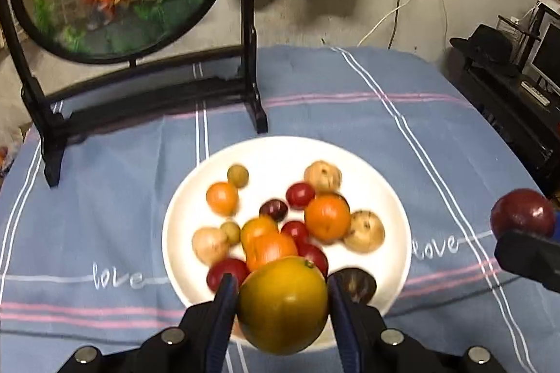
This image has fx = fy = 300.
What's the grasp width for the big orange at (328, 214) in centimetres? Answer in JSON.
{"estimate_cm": 4.4}
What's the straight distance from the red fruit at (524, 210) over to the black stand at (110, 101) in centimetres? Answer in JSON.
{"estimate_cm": 48.5}
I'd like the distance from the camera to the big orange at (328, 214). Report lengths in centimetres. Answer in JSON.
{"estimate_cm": 27.4}
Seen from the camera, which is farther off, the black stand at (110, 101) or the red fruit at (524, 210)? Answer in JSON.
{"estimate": "black stand"}
